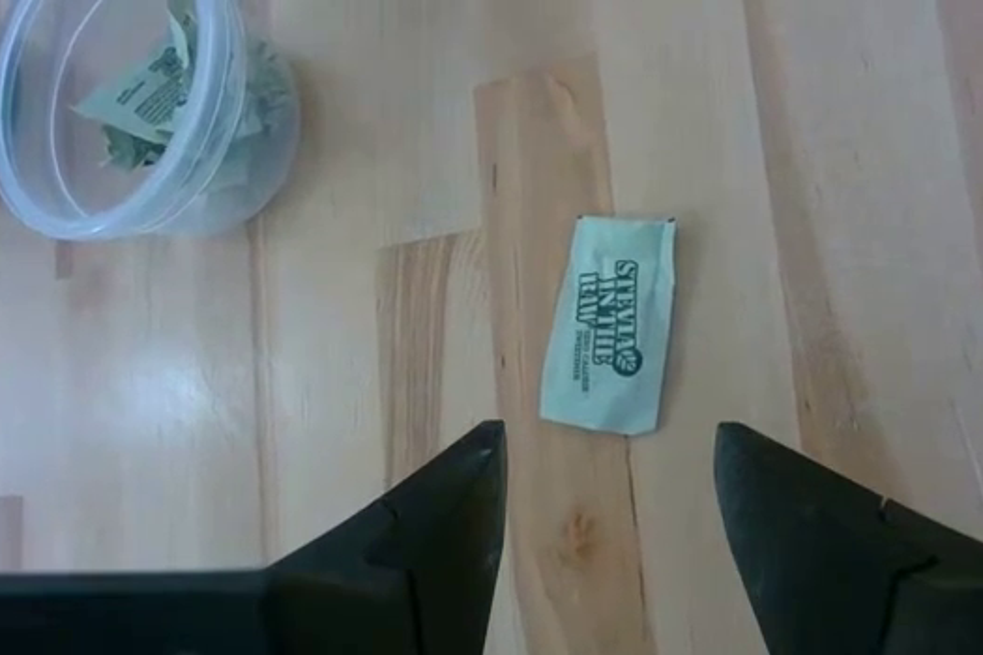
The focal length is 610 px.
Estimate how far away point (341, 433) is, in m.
0.21
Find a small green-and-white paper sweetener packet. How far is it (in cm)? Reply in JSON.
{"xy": [609, 345], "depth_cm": 17.5}
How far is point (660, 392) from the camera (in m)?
0.17
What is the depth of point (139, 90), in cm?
20.4
